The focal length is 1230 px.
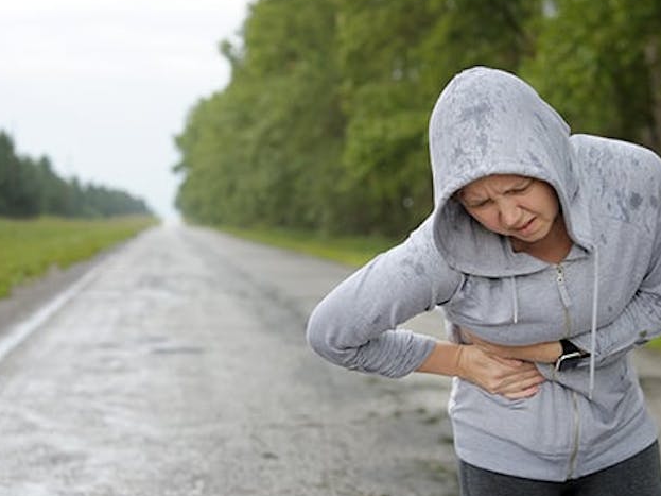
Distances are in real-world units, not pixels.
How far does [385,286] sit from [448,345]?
0.86ft

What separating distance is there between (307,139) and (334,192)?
2.59m

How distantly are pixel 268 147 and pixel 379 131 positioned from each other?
55.0ft

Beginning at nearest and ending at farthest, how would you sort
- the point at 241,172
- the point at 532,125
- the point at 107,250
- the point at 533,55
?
the point at 532,125 → the point at 533,55 → the point at 107,250 → the point at 241,172

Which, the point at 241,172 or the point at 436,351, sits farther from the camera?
the point at 241,172

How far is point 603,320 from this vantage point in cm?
246

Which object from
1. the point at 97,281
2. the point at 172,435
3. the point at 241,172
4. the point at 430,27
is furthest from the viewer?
the point at 241,172

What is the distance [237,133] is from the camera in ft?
191

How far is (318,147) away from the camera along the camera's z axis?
48.3m

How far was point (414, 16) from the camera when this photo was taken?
1420 inches

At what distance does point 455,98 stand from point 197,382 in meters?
7.73

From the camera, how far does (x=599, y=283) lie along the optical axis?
2419 millimetres

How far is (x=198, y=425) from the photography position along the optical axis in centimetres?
792

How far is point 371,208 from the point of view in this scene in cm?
5311

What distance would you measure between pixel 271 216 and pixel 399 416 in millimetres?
61367

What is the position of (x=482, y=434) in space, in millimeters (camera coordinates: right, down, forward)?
(314, 387, 2523)

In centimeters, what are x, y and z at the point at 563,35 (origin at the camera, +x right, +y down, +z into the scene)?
(363, -330, 1909)

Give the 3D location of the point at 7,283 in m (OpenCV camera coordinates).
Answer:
(-5.48, 0.60, 21.00)

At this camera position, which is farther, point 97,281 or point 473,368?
point 97,281

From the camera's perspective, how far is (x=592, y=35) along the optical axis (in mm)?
18081

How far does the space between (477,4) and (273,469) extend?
25.6 m

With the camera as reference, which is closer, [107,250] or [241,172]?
[107,250]

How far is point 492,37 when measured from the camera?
103 ft
